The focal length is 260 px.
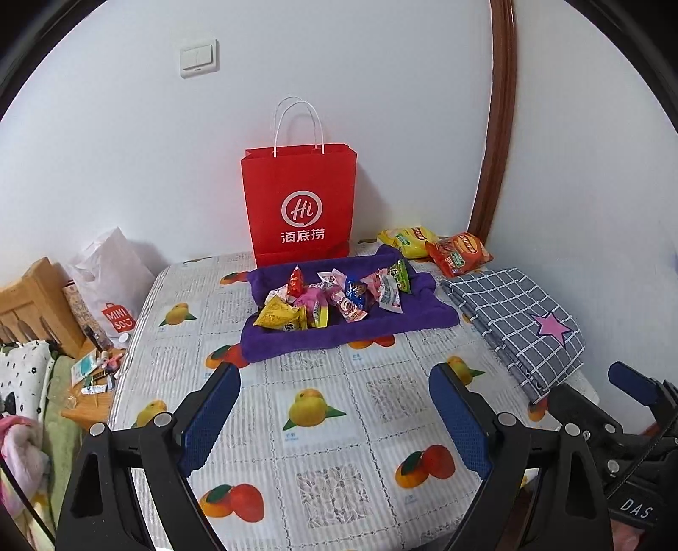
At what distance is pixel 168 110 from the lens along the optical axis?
15.05 inches

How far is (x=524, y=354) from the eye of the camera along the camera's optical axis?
1.182 ft

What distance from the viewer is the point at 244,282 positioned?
0.567 meters

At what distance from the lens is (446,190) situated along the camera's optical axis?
0.692 metres

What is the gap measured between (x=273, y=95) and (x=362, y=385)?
601mm

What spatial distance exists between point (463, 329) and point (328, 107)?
56.1 cm

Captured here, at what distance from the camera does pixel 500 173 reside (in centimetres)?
62.1

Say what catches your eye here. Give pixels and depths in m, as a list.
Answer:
- purple towel [382,326]: 0.435 m
- folded grey checked cloth [517,322]: 0.432 m
- orange-red chip bag [460,253]: 0.600 m
- yellow chip bag [407,242]: 0.635 m
- white Miniso bag [112,288]: 0.461 m
- table [331,466]: 0.270 m

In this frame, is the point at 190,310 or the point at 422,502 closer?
the point at 422,502

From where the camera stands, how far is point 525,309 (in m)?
0.473

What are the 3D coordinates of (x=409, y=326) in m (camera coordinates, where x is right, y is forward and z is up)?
(0.133, 0.449, -0.057)

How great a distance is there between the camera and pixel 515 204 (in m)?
0.608

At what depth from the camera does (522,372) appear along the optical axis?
0.352 meters

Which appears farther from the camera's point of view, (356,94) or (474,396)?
(356,94)

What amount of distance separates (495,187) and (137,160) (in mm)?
1007

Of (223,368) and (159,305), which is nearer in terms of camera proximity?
(223,368)

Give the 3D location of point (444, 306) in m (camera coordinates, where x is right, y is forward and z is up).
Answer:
(0.205, 0.456, -0.021)

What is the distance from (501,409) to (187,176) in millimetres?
790
